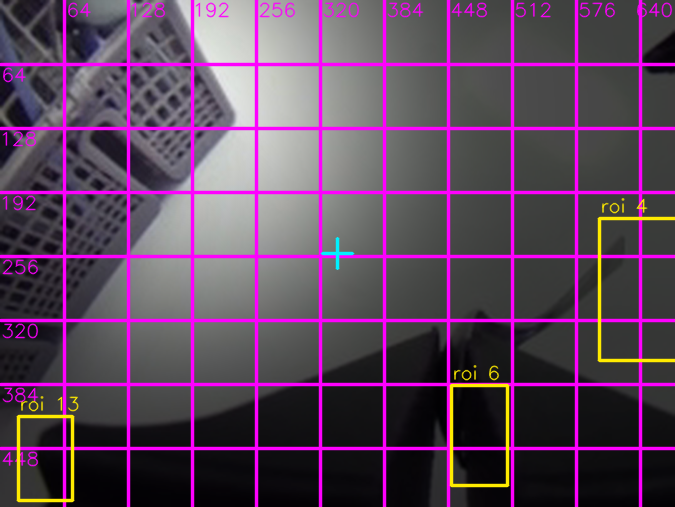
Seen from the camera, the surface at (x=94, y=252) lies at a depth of 26.4 cm.
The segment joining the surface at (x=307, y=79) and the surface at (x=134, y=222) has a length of 12.0 cm.
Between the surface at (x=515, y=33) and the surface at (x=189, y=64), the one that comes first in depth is the surface at (x=189, y=64).
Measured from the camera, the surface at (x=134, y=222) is 27.8 cm away.
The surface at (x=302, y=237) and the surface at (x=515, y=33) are 16.5 cm apart.
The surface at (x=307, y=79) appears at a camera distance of 30.0 cm.
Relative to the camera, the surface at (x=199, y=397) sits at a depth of 27.7 cm.
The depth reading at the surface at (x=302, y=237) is 28.5 cm.
